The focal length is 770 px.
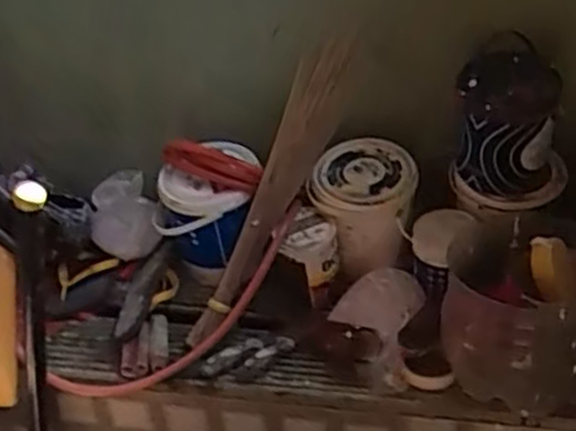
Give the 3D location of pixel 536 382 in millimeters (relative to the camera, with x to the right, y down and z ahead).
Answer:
(336, 226, 1040)

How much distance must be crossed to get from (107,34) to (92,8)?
2.36 inches

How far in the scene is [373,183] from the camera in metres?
1.28

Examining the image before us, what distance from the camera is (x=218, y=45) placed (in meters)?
1.50

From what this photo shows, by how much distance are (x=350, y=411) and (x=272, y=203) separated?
1.179ft

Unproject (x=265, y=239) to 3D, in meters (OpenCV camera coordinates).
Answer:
(-0.037, 0.040, 1.267)

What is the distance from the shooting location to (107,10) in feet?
5.03

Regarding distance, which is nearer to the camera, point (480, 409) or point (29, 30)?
point (480, 409)

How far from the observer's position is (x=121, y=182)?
1.27 meters

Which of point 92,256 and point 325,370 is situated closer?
point 325,370

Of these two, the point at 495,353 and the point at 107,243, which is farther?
the point at 107,243

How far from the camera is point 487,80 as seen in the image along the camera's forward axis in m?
1.11

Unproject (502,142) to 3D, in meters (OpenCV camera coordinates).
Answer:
(0.325, -0.111, 1.166)

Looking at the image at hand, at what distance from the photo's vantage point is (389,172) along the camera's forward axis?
1298 millimetres

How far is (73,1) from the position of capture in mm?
1534

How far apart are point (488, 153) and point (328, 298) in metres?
0.37

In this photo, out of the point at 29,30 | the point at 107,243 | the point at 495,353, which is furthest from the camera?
the point at 29,30

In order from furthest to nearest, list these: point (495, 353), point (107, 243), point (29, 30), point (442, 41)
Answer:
point (29, 30) > point (107, 243) > point (442, 41) > point (495, 353)

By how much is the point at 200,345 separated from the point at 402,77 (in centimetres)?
55.0

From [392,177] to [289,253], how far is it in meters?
0.21

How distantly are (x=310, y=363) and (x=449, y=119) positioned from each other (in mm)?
445

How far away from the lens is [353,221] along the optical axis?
1.27m

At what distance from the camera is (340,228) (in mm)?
1282
